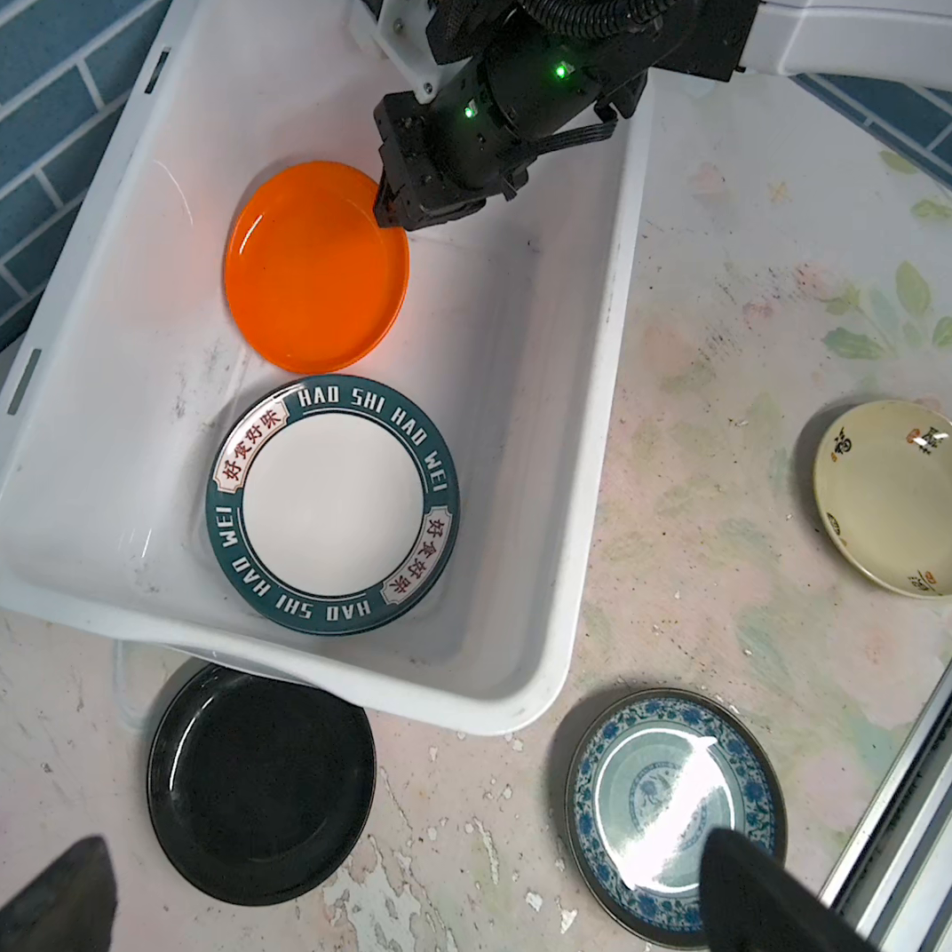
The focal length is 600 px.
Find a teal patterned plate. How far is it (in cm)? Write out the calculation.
Pixel: (654, 798)
Edges: (593, 894), (744, 726)
Apparent size = sqrt((744 - 593)^2 + (894 - 726)^2) = 226 px
Physical size: about 14.9 cm
Depth = focal length * physical size / apparent size = 600 * 14.9 / 226 = 39.6 cm
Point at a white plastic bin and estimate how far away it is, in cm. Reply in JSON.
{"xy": [90, 394], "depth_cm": 35.2}
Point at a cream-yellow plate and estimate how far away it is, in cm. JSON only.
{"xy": [907, 498], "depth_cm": 47.7}
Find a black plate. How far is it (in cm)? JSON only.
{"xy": [260, 781], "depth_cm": 40.1}
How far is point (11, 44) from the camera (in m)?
0.36
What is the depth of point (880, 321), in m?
0.52
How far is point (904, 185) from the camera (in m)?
0.56
